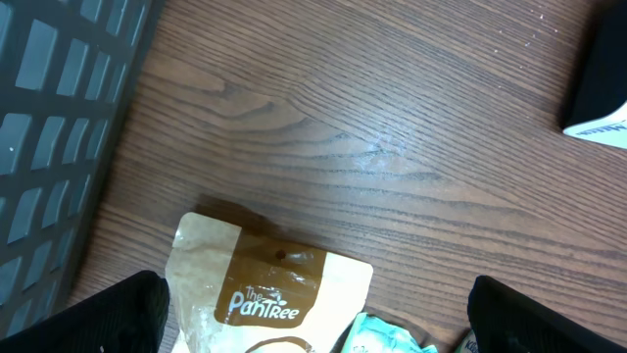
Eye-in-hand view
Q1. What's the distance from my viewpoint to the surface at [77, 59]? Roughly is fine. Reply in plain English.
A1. The depth is 15 cm.

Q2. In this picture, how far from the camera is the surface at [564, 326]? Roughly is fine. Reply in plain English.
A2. It's 6 cm away.

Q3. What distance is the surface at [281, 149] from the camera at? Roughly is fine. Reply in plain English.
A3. I'd estimate 25 cm.

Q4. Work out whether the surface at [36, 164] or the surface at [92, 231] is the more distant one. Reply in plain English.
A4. The surface at [92, 231], I'd say.

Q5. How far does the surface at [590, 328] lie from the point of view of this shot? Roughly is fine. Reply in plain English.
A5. Its depth is about 28 cm.

